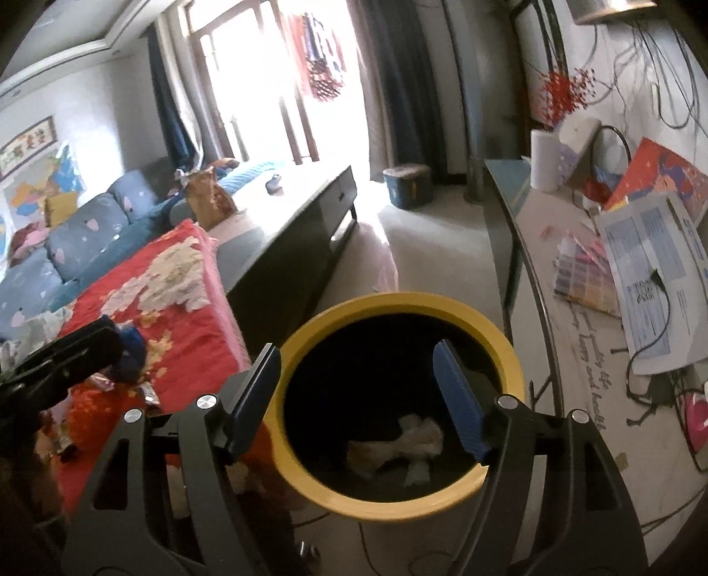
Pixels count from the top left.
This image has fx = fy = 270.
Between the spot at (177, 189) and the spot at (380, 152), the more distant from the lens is the spot at (177, 189).
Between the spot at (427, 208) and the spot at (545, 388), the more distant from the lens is the spot at (427, 208).
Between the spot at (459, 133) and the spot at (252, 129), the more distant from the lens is the spot at (252, 129).
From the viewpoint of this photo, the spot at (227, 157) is 2.47 m away.
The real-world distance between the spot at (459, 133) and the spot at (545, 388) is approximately 1.83 m.
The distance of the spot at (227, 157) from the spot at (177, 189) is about 0.64 m.
